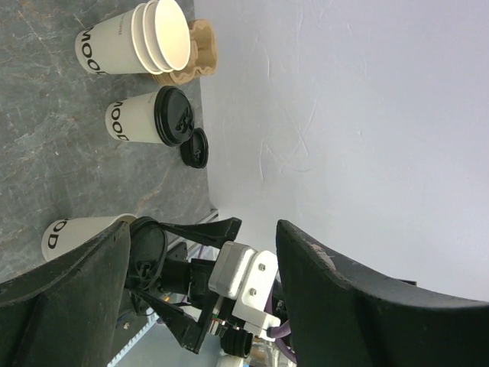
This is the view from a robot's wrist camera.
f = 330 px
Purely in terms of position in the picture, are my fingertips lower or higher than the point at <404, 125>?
lower
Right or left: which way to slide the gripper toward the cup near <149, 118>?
left
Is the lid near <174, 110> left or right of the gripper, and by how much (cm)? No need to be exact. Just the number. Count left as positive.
+4
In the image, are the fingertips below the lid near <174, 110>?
yes
